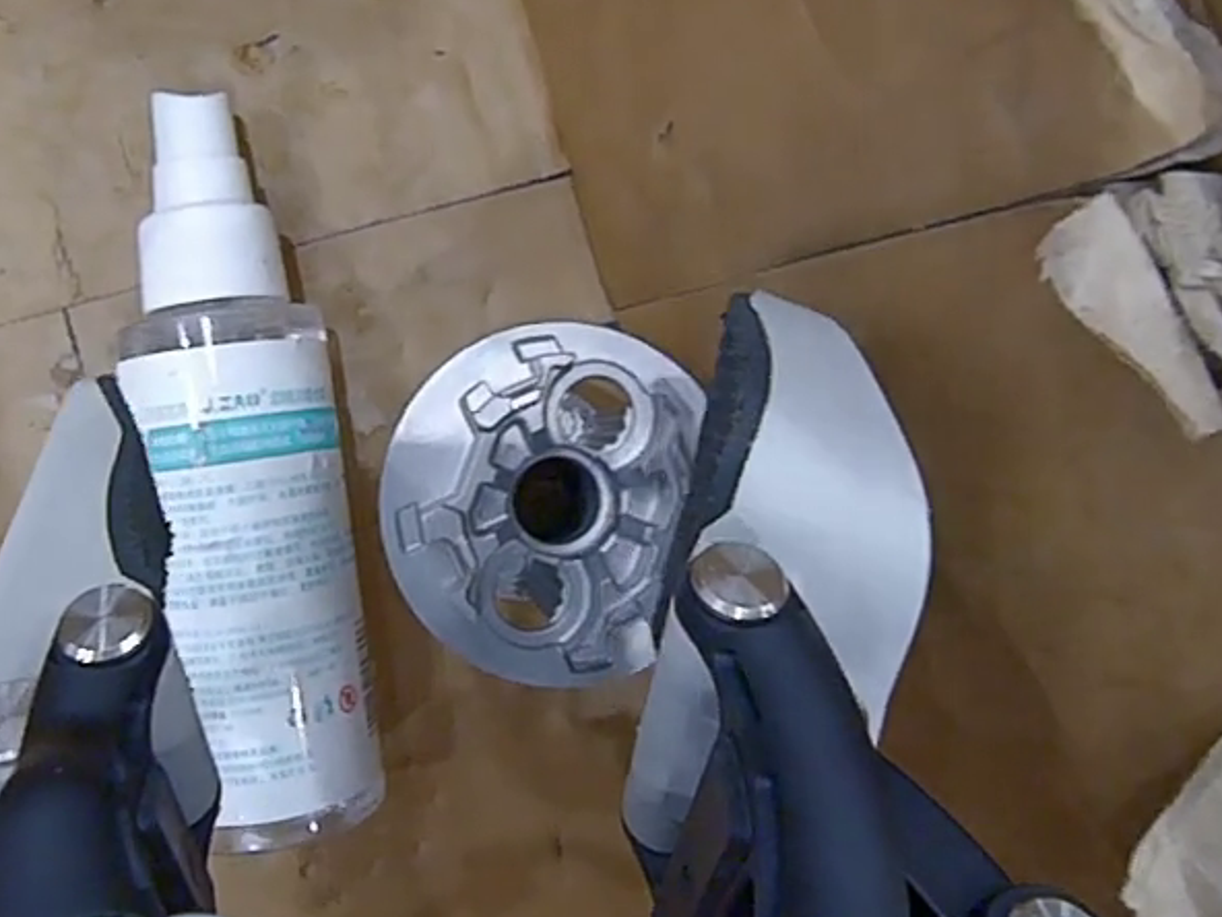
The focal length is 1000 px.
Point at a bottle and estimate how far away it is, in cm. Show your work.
Pixel: (221, 374)
Endpoints: (186, 95), (291, 844)
Span in pixels = sqrt((291 - 186)^2 + (844 - 95)^2) = 756 px
Actual span ≈ 13.3 cm
Depth = focal length * actual span / span in pixels = 1000 * 13.3 / 756 = 17.6 cm
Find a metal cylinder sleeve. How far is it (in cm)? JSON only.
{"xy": [533, 471], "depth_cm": 15.4}
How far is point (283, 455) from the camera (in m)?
0.173
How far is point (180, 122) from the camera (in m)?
0.184
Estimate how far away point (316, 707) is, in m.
0.171
